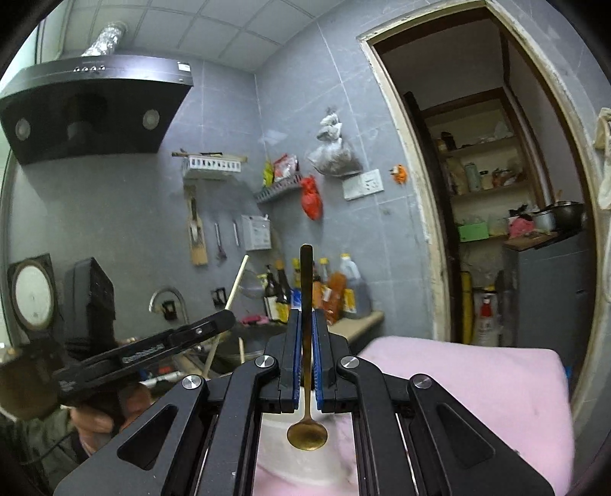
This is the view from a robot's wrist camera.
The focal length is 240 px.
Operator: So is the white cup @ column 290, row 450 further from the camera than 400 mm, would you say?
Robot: no
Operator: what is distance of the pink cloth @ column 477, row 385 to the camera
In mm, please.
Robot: around 274 mm
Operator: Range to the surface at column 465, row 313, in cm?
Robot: around 141.5 cm
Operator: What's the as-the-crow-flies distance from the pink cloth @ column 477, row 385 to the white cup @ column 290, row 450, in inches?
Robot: around 13.0 in
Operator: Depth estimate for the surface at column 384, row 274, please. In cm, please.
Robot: around 86.1 cm
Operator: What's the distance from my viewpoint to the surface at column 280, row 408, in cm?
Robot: around 6.4 cm
